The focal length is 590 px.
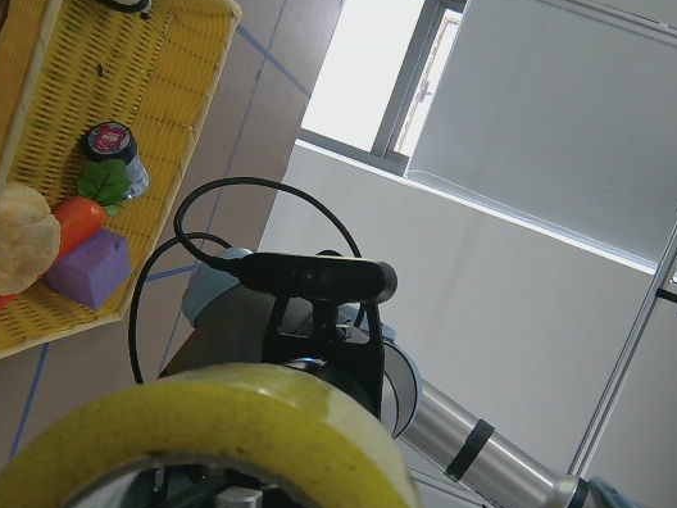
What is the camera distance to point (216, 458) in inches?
5.50

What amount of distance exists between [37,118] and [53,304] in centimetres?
19.5

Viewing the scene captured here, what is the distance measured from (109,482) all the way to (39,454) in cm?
1.9

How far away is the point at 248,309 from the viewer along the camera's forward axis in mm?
423

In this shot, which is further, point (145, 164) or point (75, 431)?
point (145, 164)

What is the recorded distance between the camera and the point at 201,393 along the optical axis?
0.14m

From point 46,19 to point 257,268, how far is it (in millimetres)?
235

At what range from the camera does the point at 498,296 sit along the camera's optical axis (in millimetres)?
2100

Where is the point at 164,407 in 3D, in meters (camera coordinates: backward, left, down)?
(-0.139, 0.040, 0.036)

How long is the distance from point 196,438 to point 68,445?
0.03m

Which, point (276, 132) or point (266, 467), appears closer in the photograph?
point (266, 467)

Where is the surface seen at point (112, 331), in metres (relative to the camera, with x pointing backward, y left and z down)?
(-0.847, 0.318, 0.109)

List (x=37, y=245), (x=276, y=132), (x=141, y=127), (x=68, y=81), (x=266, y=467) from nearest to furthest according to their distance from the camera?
(x=266, y=467)
(x=37, y=245)
(x=68, y=81)
(x=141, y=127)
(x=276, y=132)

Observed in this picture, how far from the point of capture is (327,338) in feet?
1.17

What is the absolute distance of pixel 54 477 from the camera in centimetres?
13.9

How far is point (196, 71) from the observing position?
0.69 m

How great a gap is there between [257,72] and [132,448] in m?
0.97

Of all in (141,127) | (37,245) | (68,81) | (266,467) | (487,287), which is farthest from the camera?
(487,287)

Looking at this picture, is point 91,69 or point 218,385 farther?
point 91,69

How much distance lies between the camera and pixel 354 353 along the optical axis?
1.167 feet

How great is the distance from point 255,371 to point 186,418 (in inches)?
1.02

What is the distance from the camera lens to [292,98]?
1.28m

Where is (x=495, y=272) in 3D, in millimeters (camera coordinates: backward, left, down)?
(-2096, -558, 66)
